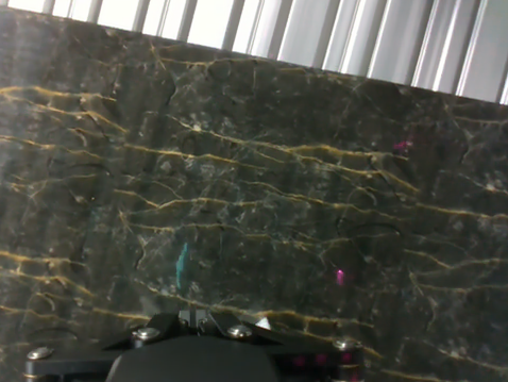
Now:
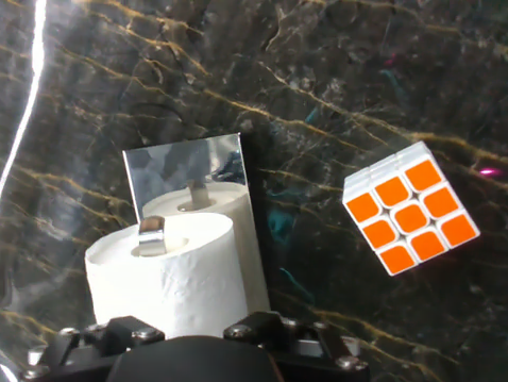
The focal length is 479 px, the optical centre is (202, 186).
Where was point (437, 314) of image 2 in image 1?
out of view
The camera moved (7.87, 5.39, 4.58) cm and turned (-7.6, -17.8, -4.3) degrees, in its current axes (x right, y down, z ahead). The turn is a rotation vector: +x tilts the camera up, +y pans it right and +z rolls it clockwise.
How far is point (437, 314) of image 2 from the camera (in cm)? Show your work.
Match in image 1: out of view, so can't triangulate
Estimated depth: about 32.7 cm
